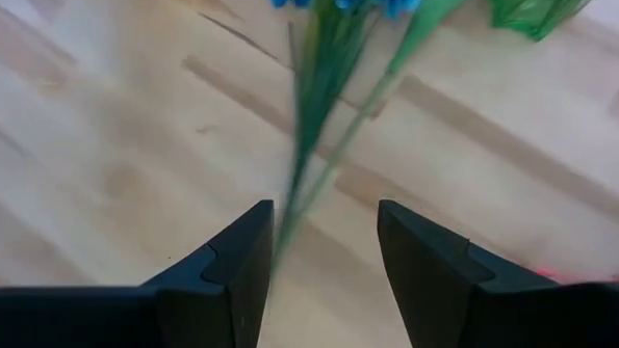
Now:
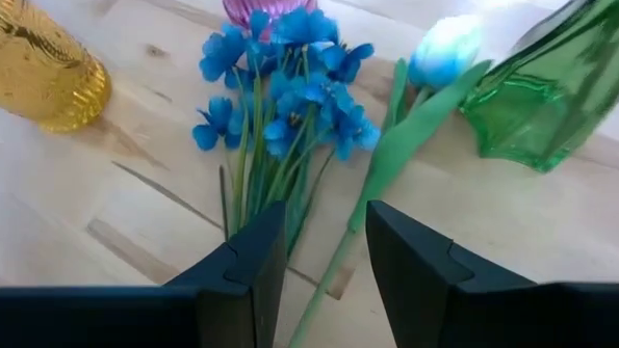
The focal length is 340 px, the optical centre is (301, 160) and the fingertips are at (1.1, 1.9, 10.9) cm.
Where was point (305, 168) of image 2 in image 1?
[361, 23]
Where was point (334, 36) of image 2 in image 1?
out of view
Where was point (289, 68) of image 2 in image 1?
out of view
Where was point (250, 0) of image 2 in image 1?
out of view
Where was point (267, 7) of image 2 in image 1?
out of view
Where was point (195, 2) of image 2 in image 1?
out of view
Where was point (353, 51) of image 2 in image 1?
out of view
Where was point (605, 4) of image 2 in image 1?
out of view
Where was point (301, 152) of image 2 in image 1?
[359, 9]
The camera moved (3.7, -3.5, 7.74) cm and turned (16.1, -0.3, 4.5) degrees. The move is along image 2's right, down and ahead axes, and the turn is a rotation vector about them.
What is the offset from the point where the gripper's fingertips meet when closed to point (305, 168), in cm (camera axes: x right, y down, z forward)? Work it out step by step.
Match in image 1: (361, 23)
Lens distortion: small
Without the rotation = (361, 23) rotated by (-16.1, 0.3, -4.5) degrees = (352, 121)
Shift in x = 352 - 305 = 47 px
Pixels from centre = 352 - 301 = 51 px
Depth = (focal length * move right - pixels from centre * move ahead) / shift = (340 * 3.7 - 51 * 7.74) / 47 = (1258 - 394.74) / 47 = 863.26 / 47 = 18.4 cm
Right of the camera = (x - centre x) * depth / focal length = (305 - 301) * 18.4 / 340 = 0.2 cm
Down from the camera = (y - centre y) * depth / focal length = (168 - 160) * 18.4 / 340 = 0.4 cm
From the fingertips = (right, down, depth) - fingertips = (0.2, 0.4, 18.4) - (1.1, 1.9, 10.9) = (-0.9, -1.5, 7.5) cm
Would closing now pinch that exact spot? no
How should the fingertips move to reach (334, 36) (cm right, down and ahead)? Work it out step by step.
Match in image 1: out of view, so can't triangulate
Depth ≈ 20.4 cm
Right of the camera = (x - centre x) * depth / focal length = (334 - 301) * 20.4 / 340 = 2.0 cm
Down from the camera = (y - centre y) * depth / focal length = (36 - 160) * 20.4 / 340 = -7.4 cm
From the fingertips = (right, down, depth) - fingertips = (2.0, -7.4, 20.4) - (1.1, 1.9, 10.9) = (0.9, -9.3, 9.5) cm
Would closing now pinch that exact spot? no
